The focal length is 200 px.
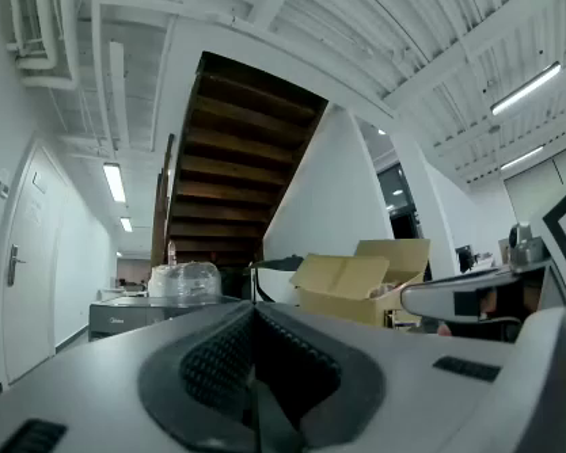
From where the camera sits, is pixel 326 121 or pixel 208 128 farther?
pixel 326 121

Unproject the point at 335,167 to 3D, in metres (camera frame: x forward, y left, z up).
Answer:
(1.887, -0.511, 0.550)

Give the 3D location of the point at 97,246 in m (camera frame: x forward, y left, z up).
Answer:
(2.892, 3.413, -0.465)

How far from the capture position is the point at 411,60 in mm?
1491

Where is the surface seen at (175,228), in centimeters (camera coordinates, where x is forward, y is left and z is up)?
(211.2, 120.3, -4.2)

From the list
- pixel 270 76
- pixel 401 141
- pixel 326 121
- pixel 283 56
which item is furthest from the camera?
pixel 401 141

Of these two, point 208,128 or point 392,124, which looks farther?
point 392,124

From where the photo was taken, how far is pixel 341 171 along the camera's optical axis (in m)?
1.84

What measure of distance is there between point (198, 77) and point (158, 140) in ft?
3.06

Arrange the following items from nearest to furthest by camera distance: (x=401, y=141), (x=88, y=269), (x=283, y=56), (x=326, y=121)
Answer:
(x=283, y=56)
(x=326, y=121)
(x=401, y=141)
(x=88, y=269)

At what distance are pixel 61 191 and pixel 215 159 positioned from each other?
190.2cm

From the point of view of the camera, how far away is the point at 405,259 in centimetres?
132.0

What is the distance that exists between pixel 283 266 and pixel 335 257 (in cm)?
65.2

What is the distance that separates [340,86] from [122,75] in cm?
170.5

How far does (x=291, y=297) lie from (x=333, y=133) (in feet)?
5.17

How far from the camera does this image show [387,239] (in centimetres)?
151.5

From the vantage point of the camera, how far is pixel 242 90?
142.9 centimetres

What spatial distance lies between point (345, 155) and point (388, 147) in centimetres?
152.9

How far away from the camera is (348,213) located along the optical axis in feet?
5.88

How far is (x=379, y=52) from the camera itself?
1.41 meters

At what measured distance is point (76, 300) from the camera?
1.98 metres

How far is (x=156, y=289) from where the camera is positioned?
143.4 cm

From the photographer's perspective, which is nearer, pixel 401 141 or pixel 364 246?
pixel 364 246
